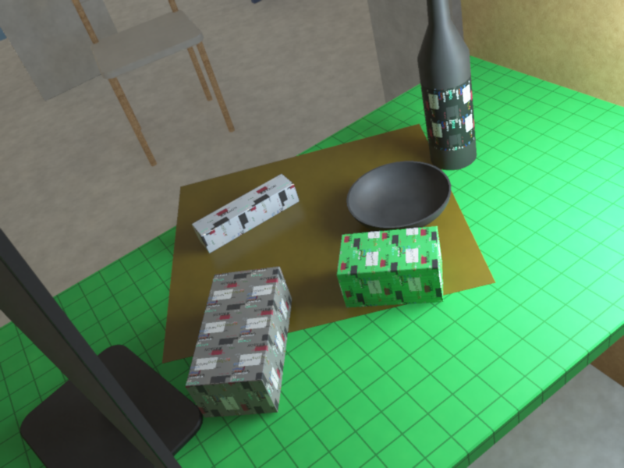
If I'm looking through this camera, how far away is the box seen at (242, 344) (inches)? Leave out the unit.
29.0
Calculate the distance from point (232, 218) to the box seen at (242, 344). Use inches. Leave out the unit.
11.5
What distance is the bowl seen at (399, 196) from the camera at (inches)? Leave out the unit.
38.4
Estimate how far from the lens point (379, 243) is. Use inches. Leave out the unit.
32.0
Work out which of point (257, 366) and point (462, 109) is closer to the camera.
point (257, 366)
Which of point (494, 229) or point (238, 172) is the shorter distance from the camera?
point (494, 229)
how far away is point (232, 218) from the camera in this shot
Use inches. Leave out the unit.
38.6
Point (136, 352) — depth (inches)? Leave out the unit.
34.0
